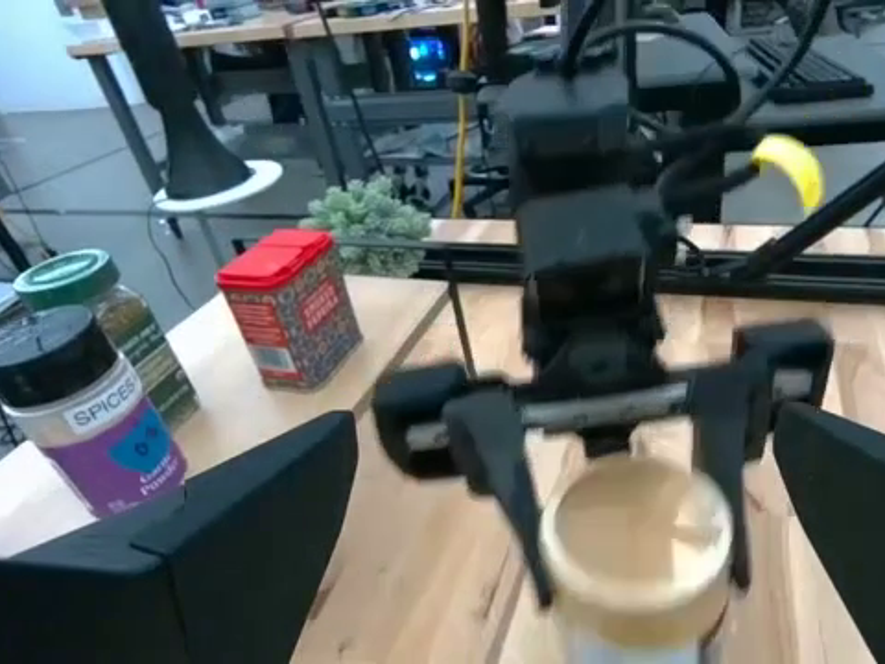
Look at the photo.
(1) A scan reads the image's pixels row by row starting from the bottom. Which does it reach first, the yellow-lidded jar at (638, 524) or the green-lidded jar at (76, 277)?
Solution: the yellow-lidded jar
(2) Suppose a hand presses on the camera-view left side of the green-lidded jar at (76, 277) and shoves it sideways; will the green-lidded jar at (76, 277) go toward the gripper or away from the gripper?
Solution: toward the gripper
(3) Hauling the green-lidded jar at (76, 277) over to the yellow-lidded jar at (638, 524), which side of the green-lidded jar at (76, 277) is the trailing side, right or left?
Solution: left
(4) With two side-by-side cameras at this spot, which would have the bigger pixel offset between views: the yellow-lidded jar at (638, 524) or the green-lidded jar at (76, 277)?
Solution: the yellow-lidded jar
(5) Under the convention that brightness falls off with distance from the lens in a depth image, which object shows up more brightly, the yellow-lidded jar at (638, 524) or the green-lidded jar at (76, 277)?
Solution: the yellow-lidded jar
